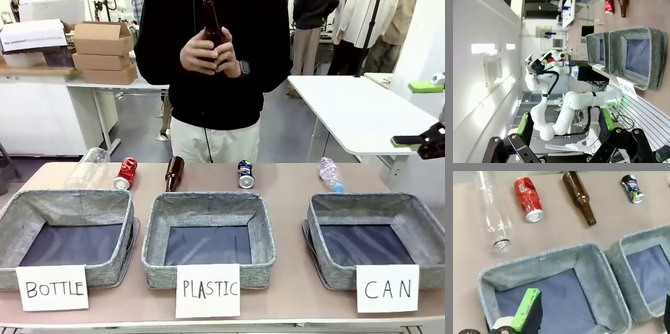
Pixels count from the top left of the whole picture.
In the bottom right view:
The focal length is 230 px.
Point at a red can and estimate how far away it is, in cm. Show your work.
Position in the image: (528, 198)
Edge pixels: (518, 204), (538, 195)
Span in pixels = √((538 - 518)² + (204 - 195)²) = 22 px
Actual span ≈ 6.0 cm
Distance = focal length × actual span / span in pixels = 230 × 6.0 / 22 = 62.7 cm
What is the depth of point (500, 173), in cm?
179.1
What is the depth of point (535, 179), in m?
0.72
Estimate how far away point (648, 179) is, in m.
0.96
